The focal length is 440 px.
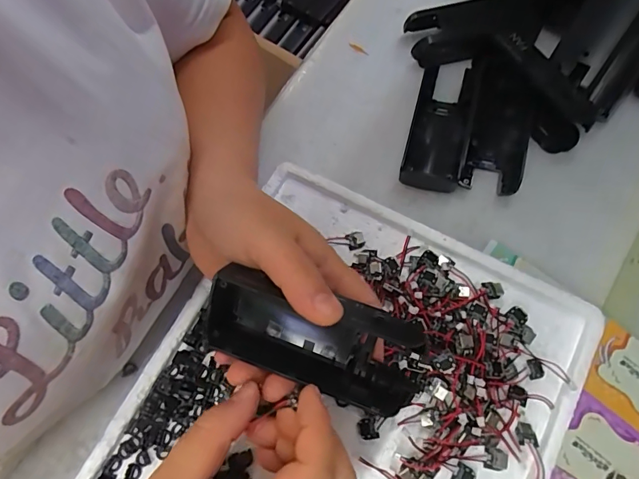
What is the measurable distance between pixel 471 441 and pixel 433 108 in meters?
0.254

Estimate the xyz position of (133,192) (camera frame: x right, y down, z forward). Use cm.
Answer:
(-9.5, -2.4, 22.2)

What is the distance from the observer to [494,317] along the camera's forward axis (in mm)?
295

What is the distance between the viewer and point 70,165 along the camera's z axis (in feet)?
0.669

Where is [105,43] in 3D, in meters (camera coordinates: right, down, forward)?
(-0.099, -0.091, 0.202)

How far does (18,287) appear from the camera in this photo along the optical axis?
0.654 ft

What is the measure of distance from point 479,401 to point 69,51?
28.8 cm

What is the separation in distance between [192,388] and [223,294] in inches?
4.32

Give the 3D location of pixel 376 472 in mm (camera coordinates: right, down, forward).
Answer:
(35, 145, 272)

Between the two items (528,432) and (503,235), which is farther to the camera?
(503,235)

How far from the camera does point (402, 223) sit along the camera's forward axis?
1.047 feet

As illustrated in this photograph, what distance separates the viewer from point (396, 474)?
269 millimetres

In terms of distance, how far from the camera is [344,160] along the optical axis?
0.362 m

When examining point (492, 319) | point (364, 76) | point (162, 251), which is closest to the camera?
point (162, 251)

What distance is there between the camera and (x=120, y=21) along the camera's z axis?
0.214m

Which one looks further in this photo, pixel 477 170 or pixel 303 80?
pixel 303 80

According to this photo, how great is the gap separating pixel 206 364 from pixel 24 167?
0.167 meters

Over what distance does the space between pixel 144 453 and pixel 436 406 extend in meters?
0.191

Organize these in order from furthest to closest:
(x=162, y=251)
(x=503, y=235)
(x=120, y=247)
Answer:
(x=503, y=235), (x=162, y=251), (x=120, y=247)

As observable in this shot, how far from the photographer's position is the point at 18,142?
0.192 meters

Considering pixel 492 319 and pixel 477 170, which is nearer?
pixel 492 319

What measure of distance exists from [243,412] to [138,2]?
21.6 centimetres

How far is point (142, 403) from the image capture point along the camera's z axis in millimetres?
291
